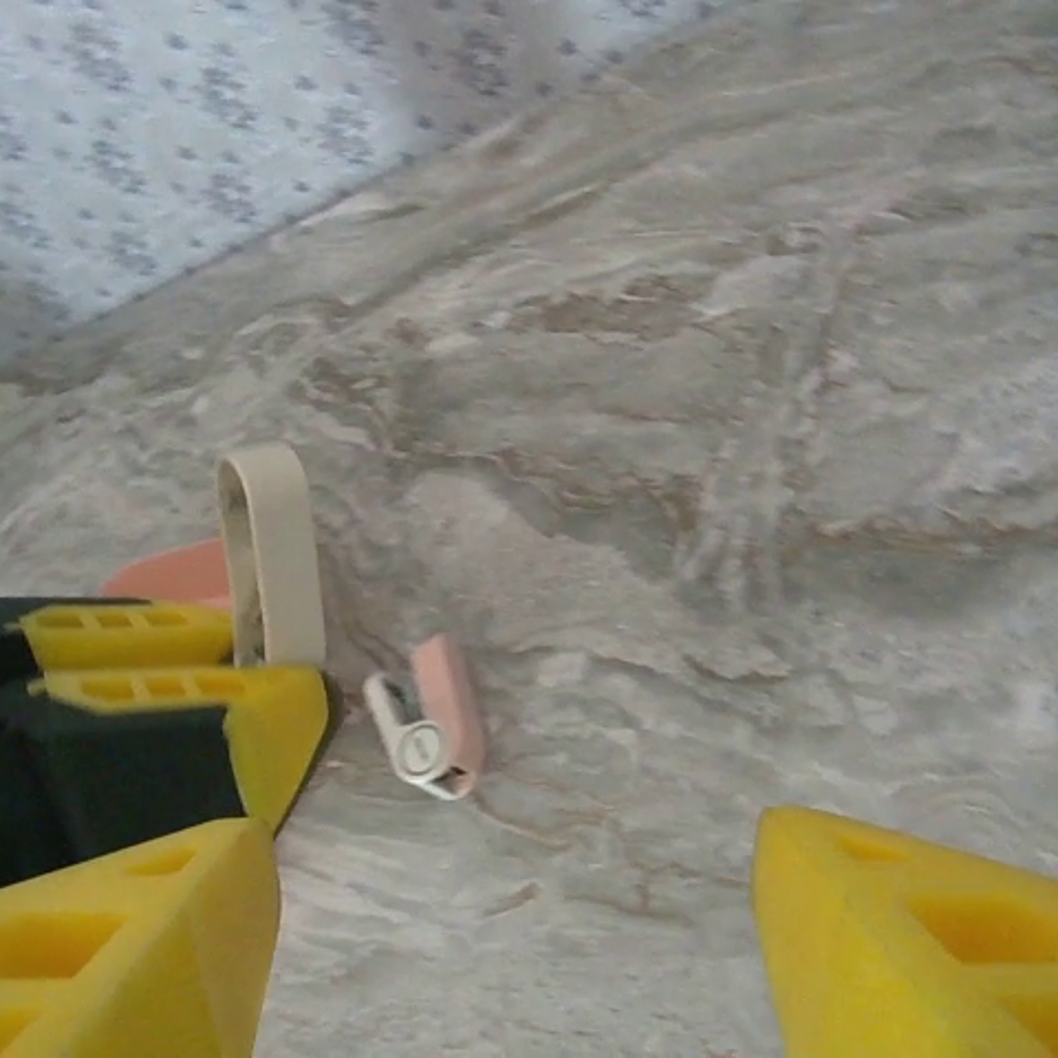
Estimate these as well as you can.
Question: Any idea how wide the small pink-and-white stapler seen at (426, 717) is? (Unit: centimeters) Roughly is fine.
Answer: 4

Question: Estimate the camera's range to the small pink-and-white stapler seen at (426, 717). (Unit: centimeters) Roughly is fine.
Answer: 36

